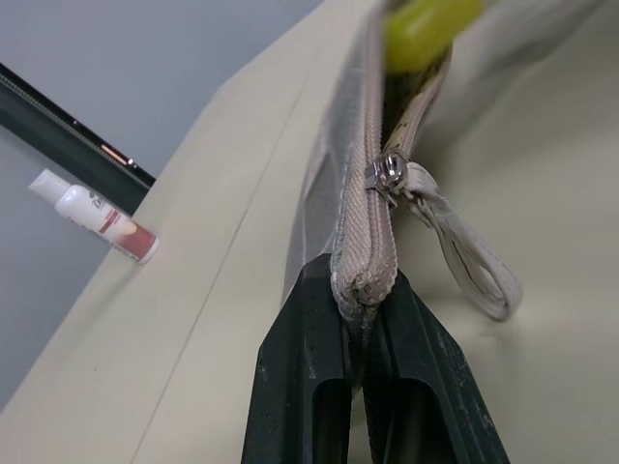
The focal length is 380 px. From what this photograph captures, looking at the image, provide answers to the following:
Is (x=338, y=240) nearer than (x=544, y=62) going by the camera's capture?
Yes

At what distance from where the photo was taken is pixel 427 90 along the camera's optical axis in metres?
0.121

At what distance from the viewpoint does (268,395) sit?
6.0cm

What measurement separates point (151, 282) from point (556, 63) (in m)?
0.377

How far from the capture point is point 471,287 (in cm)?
12.5

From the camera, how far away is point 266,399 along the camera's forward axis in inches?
2.35

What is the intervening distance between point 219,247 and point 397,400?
0.924ft

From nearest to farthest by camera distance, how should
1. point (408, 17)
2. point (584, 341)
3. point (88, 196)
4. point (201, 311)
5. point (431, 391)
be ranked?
1. point (431, 391)
2. point (584, 341)
3. point (408, 17)
4. point (201, 311)
5. point (88, 196)

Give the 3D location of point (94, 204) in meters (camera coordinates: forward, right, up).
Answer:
(0.429, -0.240, 0.032)

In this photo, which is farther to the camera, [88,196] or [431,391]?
[88,196]

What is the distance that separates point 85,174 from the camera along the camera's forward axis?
2.981ft

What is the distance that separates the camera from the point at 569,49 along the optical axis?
0.176m

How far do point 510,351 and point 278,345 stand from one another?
0.080m

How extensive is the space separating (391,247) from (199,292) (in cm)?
25.5

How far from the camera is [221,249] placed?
0.322 m

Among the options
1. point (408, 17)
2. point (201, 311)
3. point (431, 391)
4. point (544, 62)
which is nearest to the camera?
point (431, 391)

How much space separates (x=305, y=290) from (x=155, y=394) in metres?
0.228

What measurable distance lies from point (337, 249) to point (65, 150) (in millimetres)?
980

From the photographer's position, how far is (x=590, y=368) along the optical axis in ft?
0.316

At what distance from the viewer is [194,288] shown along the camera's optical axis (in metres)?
0.312

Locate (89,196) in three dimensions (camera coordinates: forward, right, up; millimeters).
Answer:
(428, -245, 41)

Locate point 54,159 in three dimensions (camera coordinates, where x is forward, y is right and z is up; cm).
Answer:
(87.2, -58.1, 16.9)

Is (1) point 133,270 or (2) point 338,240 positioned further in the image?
(1) point 133,270
